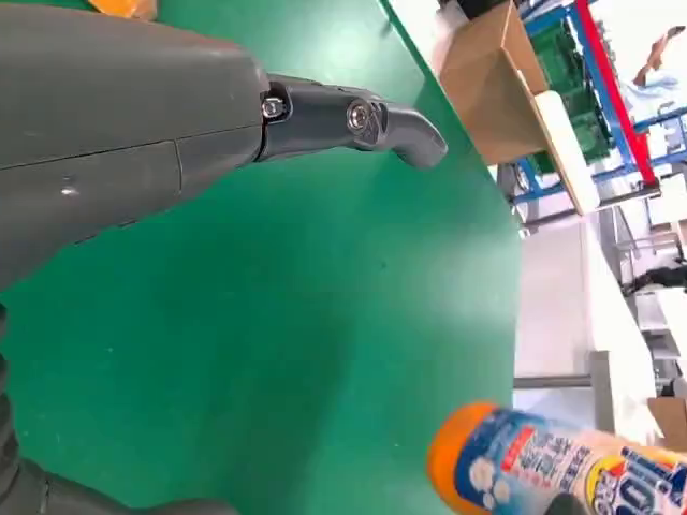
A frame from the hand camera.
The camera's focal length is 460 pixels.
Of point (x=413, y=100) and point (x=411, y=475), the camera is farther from point (x=413, y=100).
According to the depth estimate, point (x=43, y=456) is 235 mm from the camera.
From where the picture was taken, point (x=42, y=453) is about 235 mm away.
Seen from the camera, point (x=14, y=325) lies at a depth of 239 mm.
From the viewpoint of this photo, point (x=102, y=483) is 255 mm away.
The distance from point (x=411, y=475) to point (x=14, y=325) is 401 mm.
